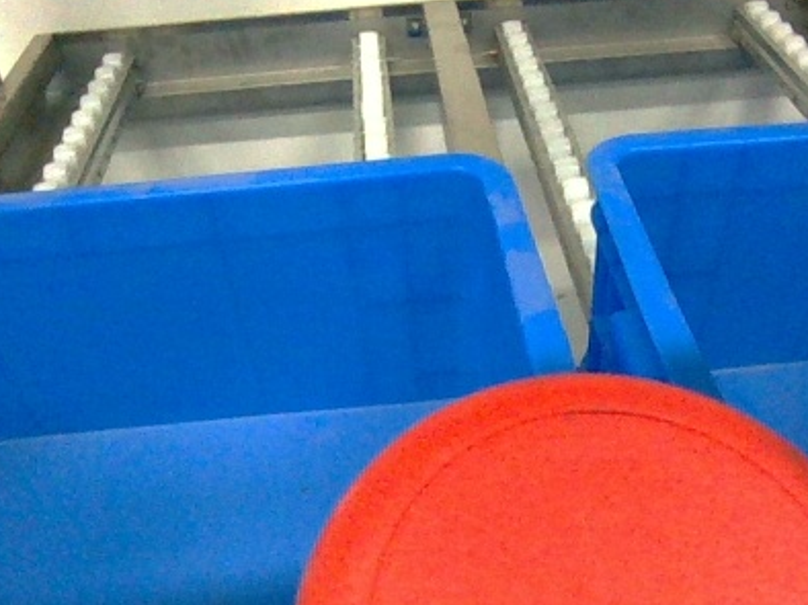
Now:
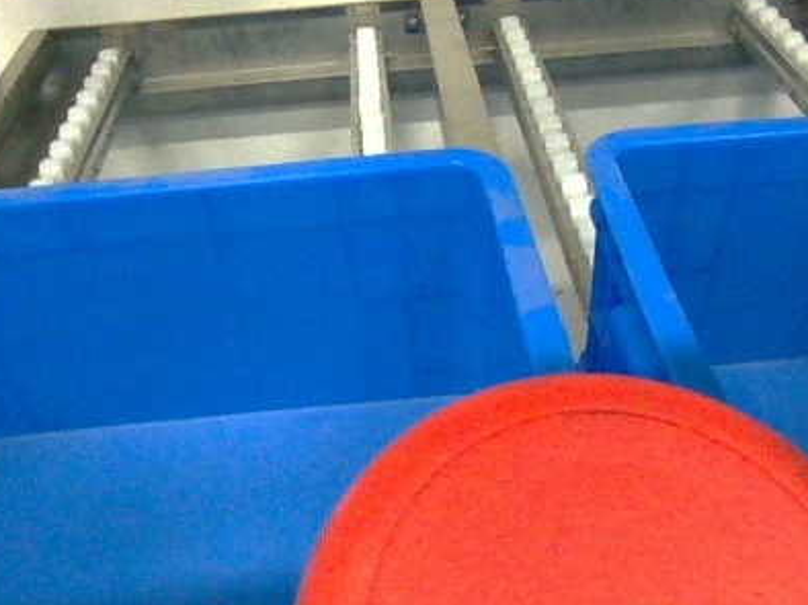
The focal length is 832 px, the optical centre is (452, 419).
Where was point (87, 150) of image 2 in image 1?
[90, 155]
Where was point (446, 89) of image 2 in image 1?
[448, 93]
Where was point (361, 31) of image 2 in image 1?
[364, 36]
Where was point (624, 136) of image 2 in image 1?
[624, 141]
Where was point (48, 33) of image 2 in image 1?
[52, 38]
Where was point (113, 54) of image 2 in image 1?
[117, 58]
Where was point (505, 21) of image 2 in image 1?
[507, 25]
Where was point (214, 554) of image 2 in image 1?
[216, 557]
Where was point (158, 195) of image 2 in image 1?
[162, 200]
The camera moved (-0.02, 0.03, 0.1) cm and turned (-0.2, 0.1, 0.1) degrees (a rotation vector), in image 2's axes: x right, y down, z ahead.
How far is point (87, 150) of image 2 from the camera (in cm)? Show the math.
Same point in image 1: (90, 155)
Lens distortion: small
Corrected for the turn = (90, 155) rotated by (0.2, -0.1, -0.1) degrees = (87, 152)
Parallax in y = 152 - 150 = 2 px, too small to triangulate
Depth ≈ 79.7 cm
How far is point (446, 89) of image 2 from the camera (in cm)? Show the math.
Same point in image 1: (448, 93)
Lens distortion: small
Corrected for the turn = (448, 93) rotated by (0.2, -0.1, -0.1) degrees = (446, 90)
Parallax in y = 90 - 89 = 1 px, too small to triangulate
Depth ≈ 77.6 cm
